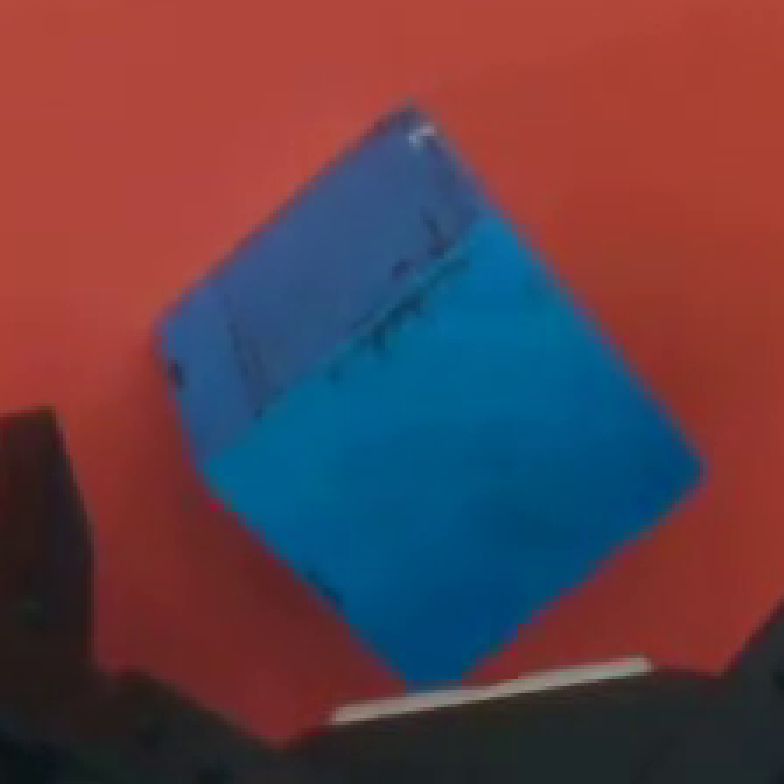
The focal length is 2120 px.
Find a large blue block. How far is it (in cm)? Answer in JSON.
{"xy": [425, 397], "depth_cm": 26.6}
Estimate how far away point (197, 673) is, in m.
0.341
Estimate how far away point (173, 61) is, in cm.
29.0
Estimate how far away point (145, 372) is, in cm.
31.3
